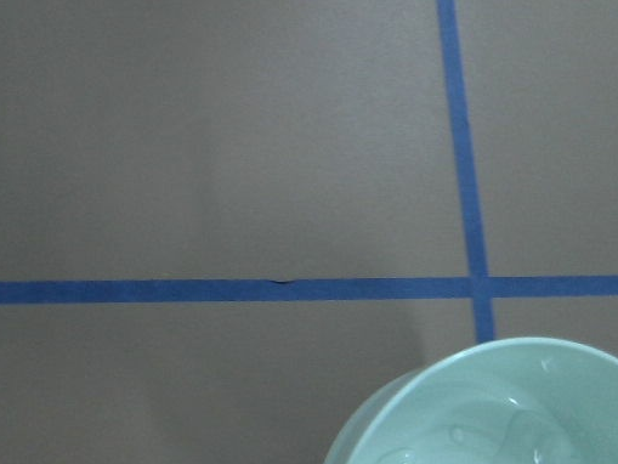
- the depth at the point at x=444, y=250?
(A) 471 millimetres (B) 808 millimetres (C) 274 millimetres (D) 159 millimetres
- (C)
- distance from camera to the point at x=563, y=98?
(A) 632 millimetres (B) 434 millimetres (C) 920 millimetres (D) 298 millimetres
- (D)
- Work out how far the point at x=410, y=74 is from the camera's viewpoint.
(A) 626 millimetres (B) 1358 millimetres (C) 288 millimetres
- (C)
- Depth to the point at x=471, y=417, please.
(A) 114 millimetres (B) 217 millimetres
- (B)
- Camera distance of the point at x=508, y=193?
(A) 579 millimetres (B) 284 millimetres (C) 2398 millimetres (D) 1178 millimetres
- (B)
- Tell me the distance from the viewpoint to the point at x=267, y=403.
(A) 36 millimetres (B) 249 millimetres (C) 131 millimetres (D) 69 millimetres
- (B)
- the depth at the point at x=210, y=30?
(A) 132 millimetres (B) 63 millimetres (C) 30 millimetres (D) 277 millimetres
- (D)
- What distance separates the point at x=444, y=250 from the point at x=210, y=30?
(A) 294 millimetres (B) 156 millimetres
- (B)
